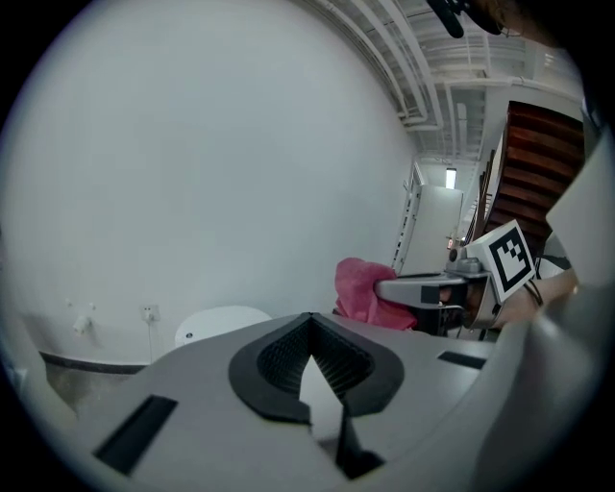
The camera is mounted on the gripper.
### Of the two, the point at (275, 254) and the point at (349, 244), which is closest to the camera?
The point at (275, 254).

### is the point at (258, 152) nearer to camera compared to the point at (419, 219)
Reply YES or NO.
YES.

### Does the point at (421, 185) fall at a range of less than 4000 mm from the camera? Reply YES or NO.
YES.

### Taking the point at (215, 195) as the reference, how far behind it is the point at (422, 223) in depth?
2029 mm.

